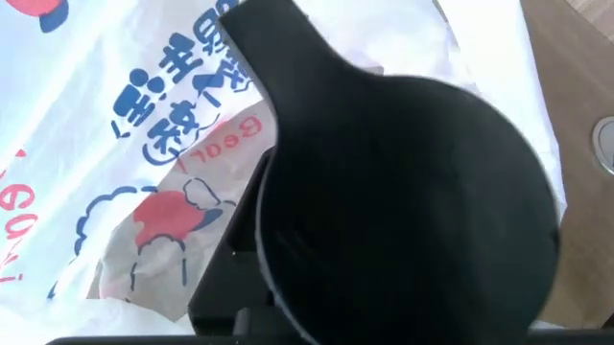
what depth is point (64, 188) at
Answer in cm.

15.1 cm.

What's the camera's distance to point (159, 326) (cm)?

18.0 cm.

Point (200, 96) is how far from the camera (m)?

0.192 m.

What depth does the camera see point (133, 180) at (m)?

0.177 m.

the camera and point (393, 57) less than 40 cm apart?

Yes.

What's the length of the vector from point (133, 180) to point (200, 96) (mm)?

63 mm.

